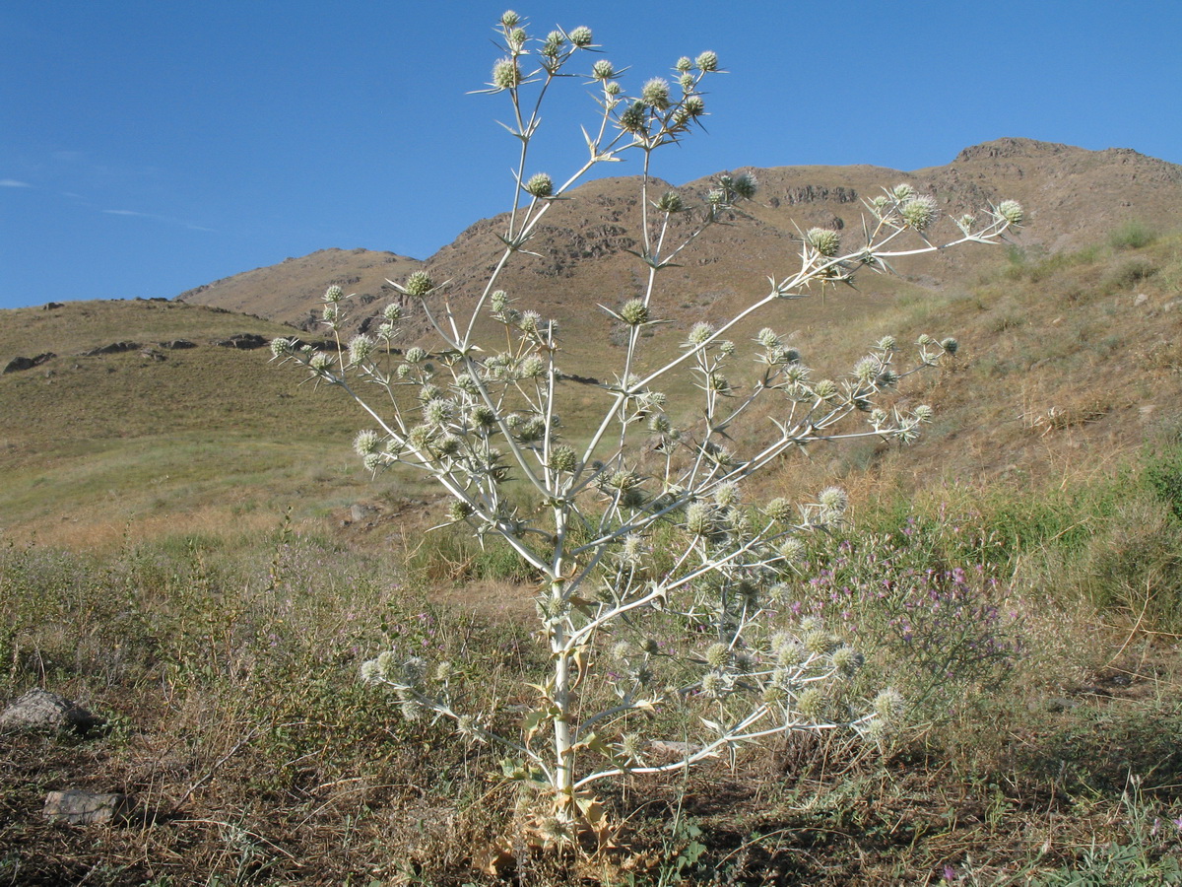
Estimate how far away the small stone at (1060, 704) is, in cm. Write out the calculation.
Endpoints: (1046, 707), (1077, 703)
Actual span: about 16.5 cm
Span in the image = sqrt((1077 - 1046)^2 + (707 - 703)^2) = 31 px
Focal length: about 700 px
Distance from the camera = focal length * actual span / span in the image = 700 * 16.5 / 31 = 372.6 cm
